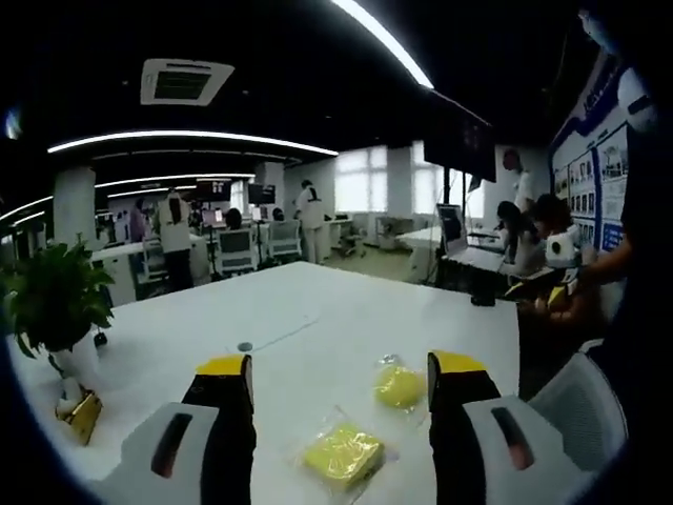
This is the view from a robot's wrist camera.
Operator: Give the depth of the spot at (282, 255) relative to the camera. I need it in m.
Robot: approximately 3.35m
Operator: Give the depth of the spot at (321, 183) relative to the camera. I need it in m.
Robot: approximately 6.20m
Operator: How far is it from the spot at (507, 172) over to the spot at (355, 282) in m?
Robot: approximately 4.34m
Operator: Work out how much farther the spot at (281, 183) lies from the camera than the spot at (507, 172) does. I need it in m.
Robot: approximately 3.13m
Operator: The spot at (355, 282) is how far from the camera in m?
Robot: approximately 0.96m
